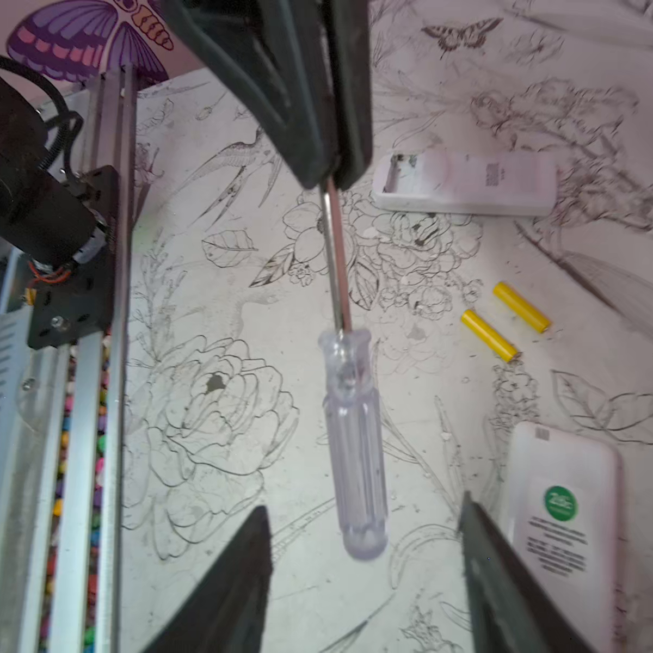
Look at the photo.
Operator: Suppose the yellow batteries gets bumped rightward in the photo. Does that move it toward the centre?
Robot: no
Operator: If the photo were read like a map with north at the top, which of the yellow batteries or the remote would be further north?
Robot: the yellow batteries
Operator: If I draw an arrow from the remote to the gripper, does it point right or left?
Robot: left
Operator: Which edge of the photo, left or right, is the yellow batteries farther from?
Robot: left
